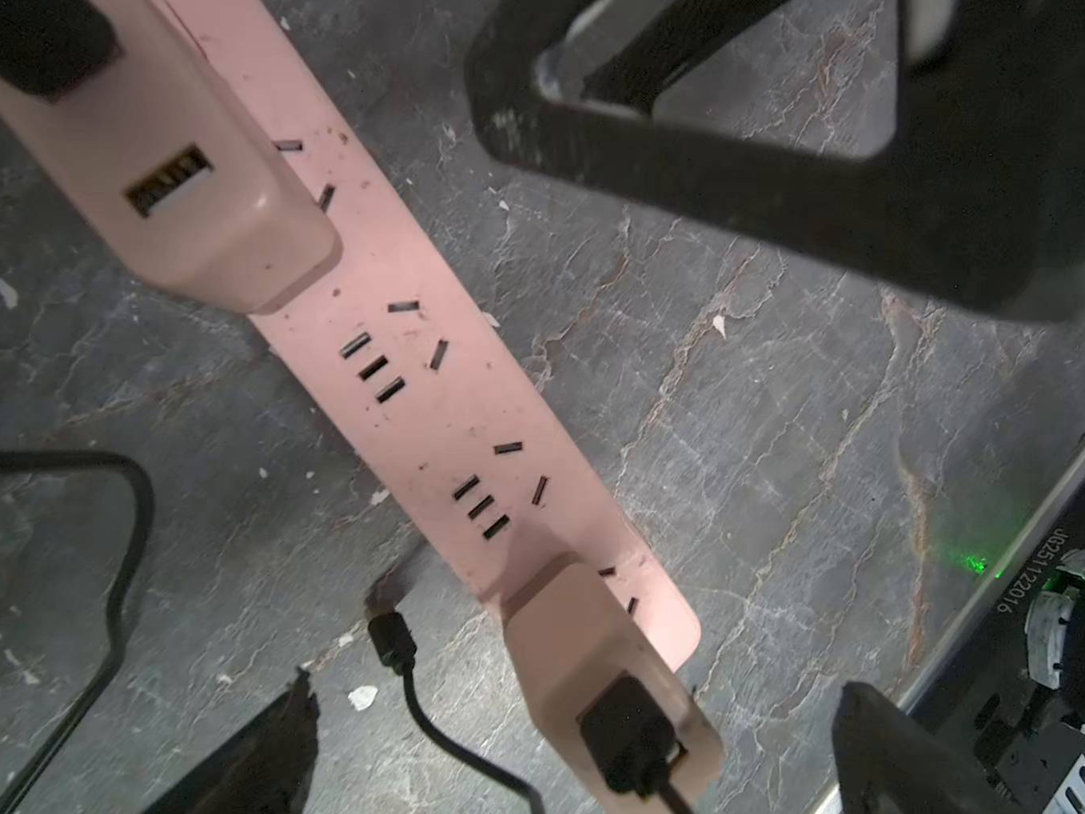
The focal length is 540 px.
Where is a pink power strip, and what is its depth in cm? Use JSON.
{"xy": [388, 343], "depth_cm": 12.9}
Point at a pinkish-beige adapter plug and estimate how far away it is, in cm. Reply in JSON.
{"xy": [149, 143], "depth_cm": 7.8}
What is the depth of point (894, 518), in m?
0.210
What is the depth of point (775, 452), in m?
0.194
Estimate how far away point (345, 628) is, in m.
0.155
